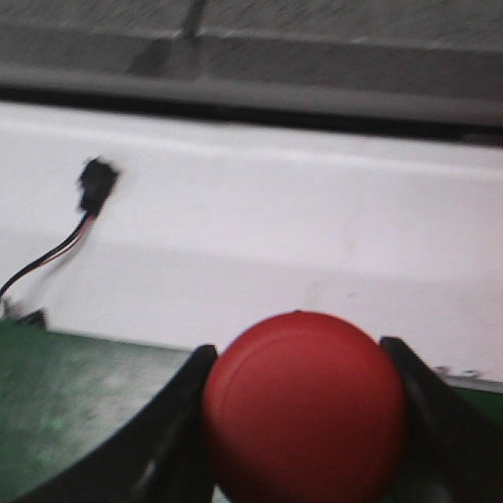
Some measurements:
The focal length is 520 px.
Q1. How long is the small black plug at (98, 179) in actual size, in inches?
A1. Looks like 1.4 in.

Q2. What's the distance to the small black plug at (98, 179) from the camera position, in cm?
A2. Depth: 37.0 cm.

